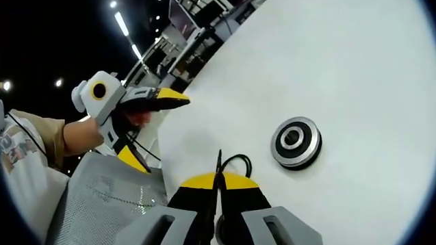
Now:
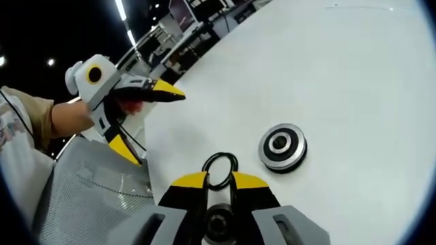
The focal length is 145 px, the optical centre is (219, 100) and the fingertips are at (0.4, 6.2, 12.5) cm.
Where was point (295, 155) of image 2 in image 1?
[309, 149]
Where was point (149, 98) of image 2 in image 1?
[155, 107]
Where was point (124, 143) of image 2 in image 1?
[132, 153]
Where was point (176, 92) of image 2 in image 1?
[180, 97]
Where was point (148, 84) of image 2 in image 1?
[152, 93]
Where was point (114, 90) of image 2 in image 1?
[121, 104]
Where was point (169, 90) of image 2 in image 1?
[173, 96]
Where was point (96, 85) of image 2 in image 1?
[101, 101]
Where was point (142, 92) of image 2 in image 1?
[147, 102]
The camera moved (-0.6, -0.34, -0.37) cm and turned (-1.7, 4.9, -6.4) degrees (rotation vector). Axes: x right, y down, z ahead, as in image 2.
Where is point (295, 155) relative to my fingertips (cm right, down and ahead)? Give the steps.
Same point in image 1: (309, 149)
Lens distortion: too large to triangulate
Estimated depth ≈ 9.6 cm
Right of the camera ≈ 5.9 cm
Down from the camera ≈ 4.3 cm
From the fingertips = (right, down, depth) - fingertips = (5.9, 4.3, 9.6) - (0.4, 6.2, 12.5) = (5.5, -1.9, -2.9) cm
Between the fingers? no
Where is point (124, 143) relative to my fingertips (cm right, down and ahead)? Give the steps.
Same point in image 1: (132, 153)
Lens distortion: too large to triangulate
Estimated depth ≈ 13.3 cm
Right of the camera ≈ -10.8 cm
Down from the camera ≈ 4.9 cm
From the fingertips = (right, down, depth) - fingertips = (-10.8, 4.9, 13.3) - (0.4, 6.2, 12.5) = (-11.2, -1.3, 0.8) cm
Between the fingers? no
